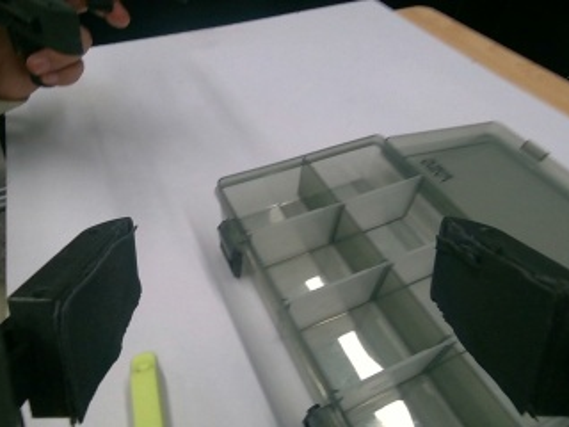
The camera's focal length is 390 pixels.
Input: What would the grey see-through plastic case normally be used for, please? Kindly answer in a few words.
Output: Storing and sorting small items
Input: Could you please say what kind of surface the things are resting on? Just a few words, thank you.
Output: A white-covered tabletop
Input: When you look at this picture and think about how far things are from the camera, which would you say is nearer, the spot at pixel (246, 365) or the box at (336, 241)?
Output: spot at pixel (246, 365)
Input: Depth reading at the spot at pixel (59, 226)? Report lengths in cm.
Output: 26.5
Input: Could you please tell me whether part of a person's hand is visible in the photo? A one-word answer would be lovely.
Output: Yes
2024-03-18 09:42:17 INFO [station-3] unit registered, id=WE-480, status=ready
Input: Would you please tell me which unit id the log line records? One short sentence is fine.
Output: The unit id recorded in the log line is WE-480.
